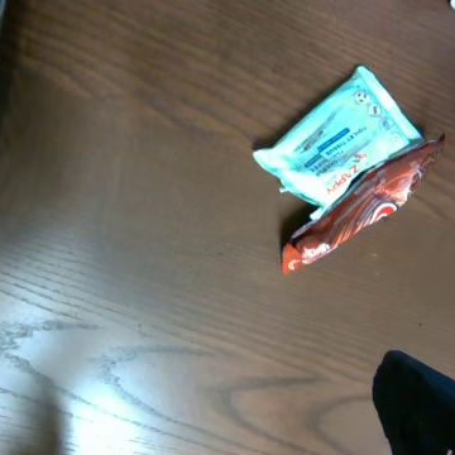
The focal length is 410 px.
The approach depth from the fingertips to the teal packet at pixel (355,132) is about 10.6 inches.
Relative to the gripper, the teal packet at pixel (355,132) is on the right.
